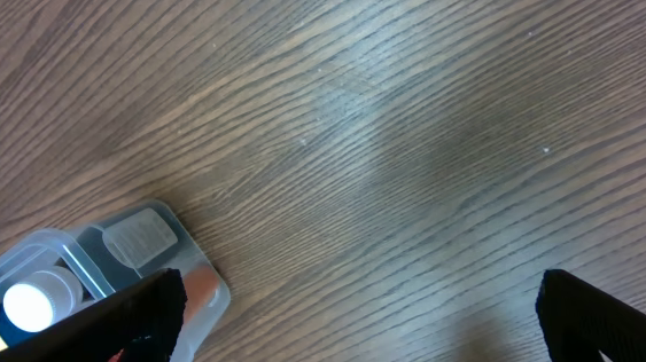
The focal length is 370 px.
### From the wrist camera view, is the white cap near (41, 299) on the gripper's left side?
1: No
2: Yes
2

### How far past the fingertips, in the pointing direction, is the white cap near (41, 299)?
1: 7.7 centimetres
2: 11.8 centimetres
1

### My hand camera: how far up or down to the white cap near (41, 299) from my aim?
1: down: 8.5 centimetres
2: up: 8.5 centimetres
1

